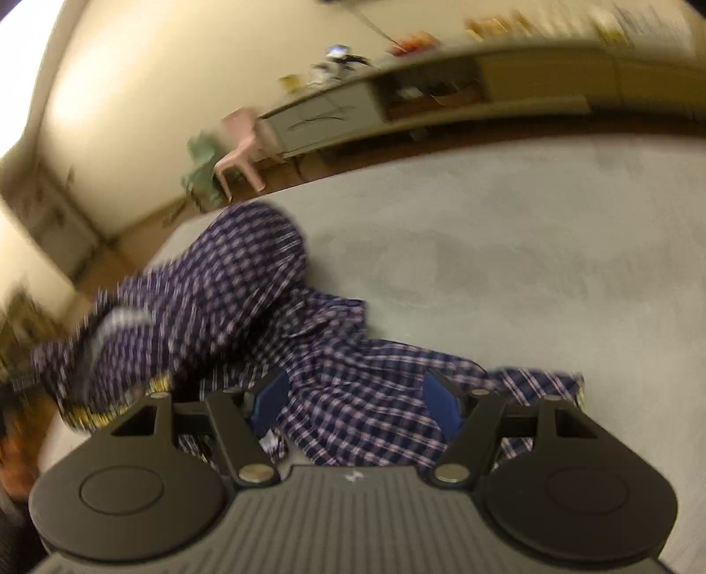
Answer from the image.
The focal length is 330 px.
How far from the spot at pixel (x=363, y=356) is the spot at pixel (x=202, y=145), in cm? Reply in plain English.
They're about 264.7 cm apart.

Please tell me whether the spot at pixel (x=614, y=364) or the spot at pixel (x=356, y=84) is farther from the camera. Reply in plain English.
The more distant is the spot at pixel (x=356, y=84).

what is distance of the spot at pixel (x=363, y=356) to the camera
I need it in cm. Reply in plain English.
About 25.2 cm from the camera.

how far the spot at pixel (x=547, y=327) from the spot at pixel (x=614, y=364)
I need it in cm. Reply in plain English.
5.7 cm or so.

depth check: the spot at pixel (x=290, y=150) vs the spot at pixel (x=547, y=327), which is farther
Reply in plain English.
The spot at pixel (x=290, y=150) is further.

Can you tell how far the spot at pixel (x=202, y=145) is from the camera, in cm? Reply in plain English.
Looks like 219.8 cm.

